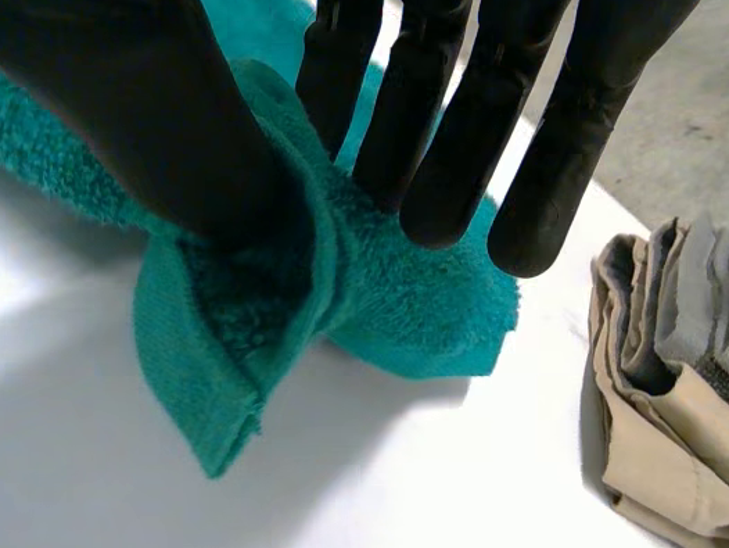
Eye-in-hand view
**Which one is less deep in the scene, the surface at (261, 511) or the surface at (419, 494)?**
The surface at (261, 511)

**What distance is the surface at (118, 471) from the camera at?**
12.5 cm

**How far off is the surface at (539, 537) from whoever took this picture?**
18.9 cm

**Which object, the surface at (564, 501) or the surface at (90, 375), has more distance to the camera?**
The surface at (564, 501)

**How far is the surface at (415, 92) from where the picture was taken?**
13.5 cm

